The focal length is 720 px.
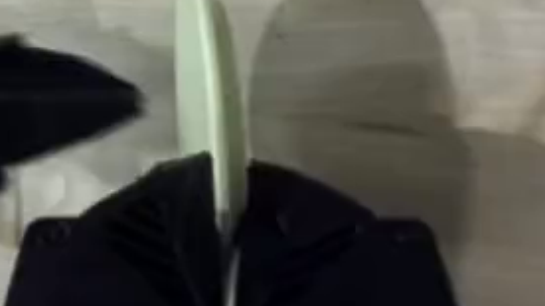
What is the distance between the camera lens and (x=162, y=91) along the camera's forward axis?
0.34 m

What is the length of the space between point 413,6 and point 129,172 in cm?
16.1

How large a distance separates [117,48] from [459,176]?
0.18 meters

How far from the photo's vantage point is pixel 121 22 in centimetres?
34.8

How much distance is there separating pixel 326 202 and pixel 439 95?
0.395 ft

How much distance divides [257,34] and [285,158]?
5.5 centimetres

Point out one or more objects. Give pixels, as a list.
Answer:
- plate (202, 76)

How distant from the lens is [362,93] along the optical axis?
0.941 feet

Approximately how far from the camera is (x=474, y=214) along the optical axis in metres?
0.27

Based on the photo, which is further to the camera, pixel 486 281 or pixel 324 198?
pixel 486 281

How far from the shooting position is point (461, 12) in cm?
26.4

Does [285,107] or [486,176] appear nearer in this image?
[486,176]

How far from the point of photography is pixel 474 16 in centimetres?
26.2

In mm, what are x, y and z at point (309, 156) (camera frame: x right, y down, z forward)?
(15, 2, 301)

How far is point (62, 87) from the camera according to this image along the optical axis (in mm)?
255

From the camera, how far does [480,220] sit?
0.27 m

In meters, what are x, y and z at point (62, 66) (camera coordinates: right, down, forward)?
(-0.084, -0.034, 0.280)
